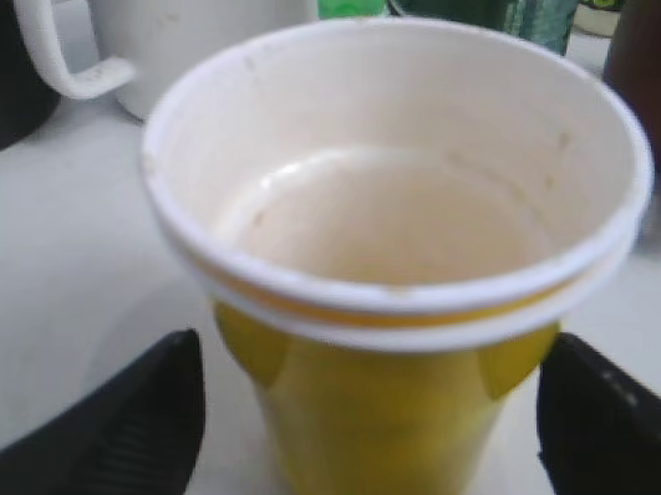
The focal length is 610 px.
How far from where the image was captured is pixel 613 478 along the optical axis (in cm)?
8.9

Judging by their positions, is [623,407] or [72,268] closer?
[623,407]

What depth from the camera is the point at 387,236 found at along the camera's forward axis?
0.424 feet

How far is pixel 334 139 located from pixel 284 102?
0.045 feet

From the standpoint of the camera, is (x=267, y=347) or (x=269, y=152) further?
(x=269, y=152)

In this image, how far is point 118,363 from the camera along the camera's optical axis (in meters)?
0.161

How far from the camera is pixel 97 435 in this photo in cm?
8.0

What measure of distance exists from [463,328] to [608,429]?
0.033 meters

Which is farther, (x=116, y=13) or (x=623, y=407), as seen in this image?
(x=116, y=13)

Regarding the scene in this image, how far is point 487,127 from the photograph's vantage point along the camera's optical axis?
0.114m

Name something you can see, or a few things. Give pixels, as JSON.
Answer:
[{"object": "cup", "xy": [392, 294]}]

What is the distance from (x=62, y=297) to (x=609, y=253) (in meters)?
0.149

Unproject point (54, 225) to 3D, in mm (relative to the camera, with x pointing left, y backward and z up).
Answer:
(88, -201, 7)

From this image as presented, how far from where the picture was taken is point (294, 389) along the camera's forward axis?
9.0 cm

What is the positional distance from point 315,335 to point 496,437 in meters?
0.085

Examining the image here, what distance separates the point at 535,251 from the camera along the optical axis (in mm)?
108

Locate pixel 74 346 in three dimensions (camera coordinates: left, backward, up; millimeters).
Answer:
(66, -165, -25)

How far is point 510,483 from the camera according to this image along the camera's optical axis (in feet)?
0.441
